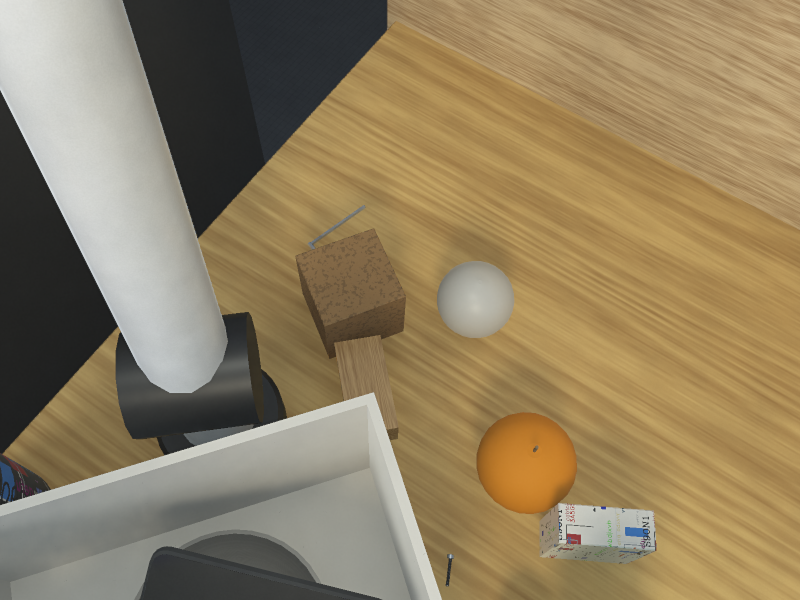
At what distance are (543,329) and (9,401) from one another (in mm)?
799

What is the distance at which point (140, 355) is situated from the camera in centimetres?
47.6

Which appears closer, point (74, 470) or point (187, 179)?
point (74, 470)

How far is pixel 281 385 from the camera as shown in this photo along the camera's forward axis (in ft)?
2.210

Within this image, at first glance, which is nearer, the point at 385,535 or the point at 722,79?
the point at 385,535

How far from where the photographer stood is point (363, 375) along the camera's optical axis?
25.33 inches

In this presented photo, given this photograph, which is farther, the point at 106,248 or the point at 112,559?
the point at 112,559

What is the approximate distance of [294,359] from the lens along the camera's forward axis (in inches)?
26.94

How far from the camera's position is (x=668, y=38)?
67.1 centimetres

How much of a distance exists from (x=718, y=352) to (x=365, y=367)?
31.6cm

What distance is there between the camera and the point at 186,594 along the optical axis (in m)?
0.509

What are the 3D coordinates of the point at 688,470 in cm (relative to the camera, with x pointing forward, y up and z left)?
(65.0, -14.2, -24.0)

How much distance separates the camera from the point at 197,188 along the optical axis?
1.238m

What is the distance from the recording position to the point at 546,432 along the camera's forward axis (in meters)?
0.591

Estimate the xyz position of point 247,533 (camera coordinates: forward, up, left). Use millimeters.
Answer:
(576, -172, 112)

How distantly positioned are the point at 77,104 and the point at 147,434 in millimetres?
262

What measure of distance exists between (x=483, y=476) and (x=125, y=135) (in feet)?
1.232
